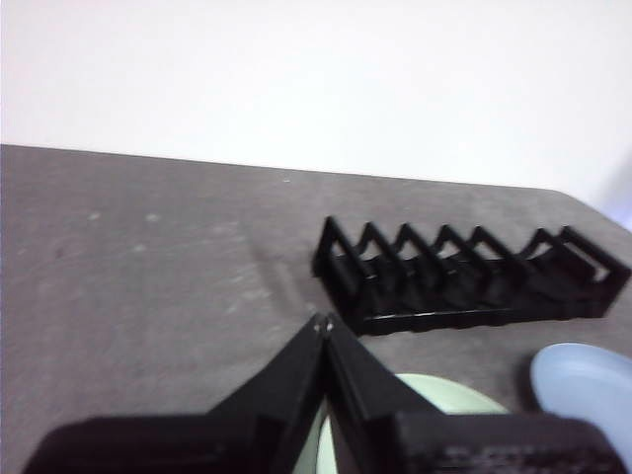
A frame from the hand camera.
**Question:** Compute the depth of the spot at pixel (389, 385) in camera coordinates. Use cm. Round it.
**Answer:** 9

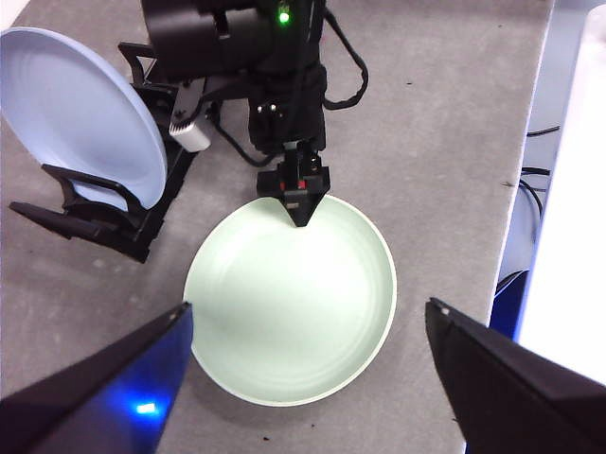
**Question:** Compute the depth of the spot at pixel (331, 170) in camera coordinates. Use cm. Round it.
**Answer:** 46

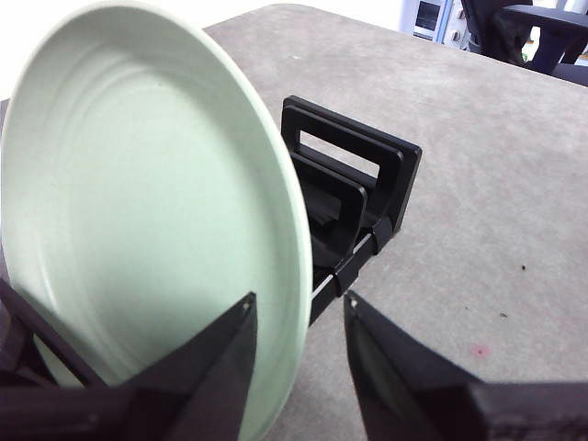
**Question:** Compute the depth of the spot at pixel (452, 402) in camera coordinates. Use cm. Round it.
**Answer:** 6

